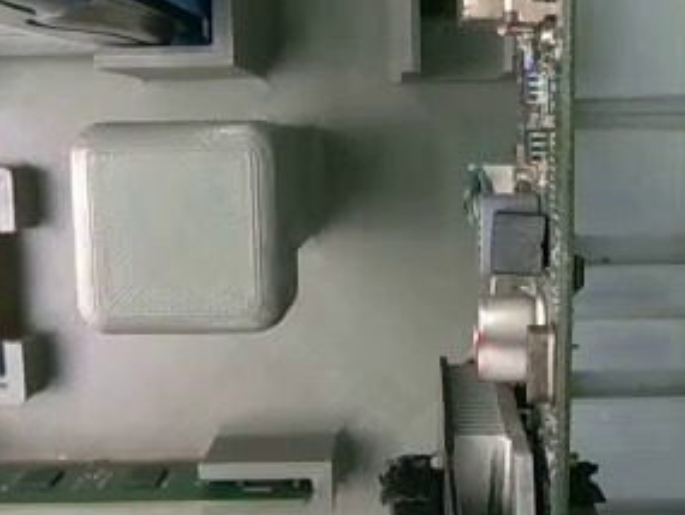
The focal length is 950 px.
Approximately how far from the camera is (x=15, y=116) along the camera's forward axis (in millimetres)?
273

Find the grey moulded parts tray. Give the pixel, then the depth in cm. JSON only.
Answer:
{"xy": [342, 63], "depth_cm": 26.5}

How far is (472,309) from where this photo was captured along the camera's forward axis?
0.271 m

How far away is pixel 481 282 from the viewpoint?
27.0 cm

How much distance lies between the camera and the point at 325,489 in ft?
0.837

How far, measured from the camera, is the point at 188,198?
0.424ft

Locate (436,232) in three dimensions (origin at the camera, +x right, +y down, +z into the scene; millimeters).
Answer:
(27, -7, 269)

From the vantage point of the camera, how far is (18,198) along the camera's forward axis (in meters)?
0.268

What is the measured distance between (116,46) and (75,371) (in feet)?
0.332

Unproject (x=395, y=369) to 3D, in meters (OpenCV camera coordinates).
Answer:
(0.016, 0.032, 0.276)

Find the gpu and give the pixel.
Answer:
[546, 232]

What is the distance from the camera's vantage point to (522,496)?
0.124 m

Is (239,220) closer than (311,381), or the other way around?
(239,220)

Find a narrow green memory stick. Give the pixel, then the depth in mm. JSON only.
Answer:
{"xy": [54, 484], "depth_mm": 269}

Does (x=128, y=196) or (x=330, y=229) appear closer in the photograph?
(x=128, y=196)

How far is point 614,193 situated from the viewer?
0.268 meters

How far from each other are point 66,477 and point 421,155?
0.134m

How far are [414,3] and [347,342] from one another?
10.1cm

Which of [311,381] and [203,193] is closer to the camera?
[203,193]

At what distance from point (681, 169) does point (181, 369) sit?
0.155 metres
